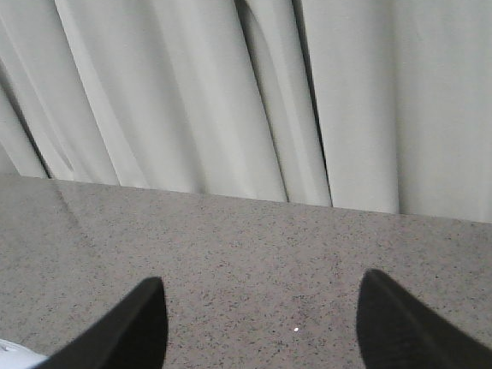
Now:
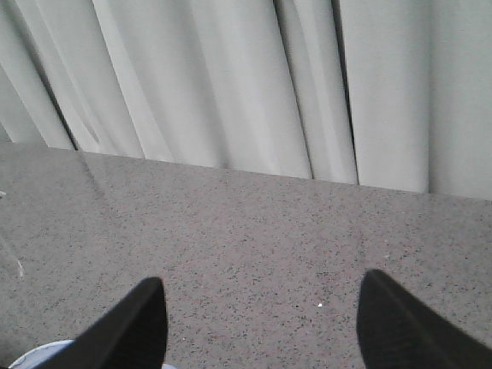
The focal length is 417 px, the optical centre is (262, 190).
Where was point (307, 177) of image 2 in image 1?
[282, 200]
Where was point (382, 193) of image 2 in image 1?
[355, 214]
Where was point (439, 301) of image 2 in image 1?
hidden
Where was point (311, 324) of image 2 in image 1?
[288, 349]
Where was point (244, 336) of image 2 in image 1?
[220, 364]
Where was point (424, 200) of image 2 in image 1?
[395, 221]
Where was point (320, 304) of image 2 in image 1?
[296, 328]
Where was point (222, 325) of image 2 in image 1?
[199, 354]
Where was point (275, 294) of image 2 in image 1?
[252, 320]
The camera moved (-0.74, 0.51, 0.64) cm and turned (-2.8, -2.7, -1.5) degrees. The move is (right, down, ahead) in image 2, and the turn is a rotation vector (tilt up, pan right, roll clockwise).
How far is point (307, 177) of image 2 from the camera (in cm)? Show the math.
Same point in image 1: (282, 200)
Lens distortion: small
Corrected for the turn = (282, 200) rotated by (2.8, 2.7, 1.5) degrees = (302, 180)
Shift in x = 302 - 307 = -5 px, too small to triangulate
Depth: about 65.9 cm
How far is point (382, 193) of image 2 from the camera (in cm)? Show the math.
Same point in image 1: (355, 214)
Lens distortion: small
Corrected for the turn = (355, 214) rotated by (2.8, 2.7, 1.5) degrees = (375, 196)
Shift in x = 375 - 382 = -7 px, too small to triangulate
Depth: about 58.5 cm
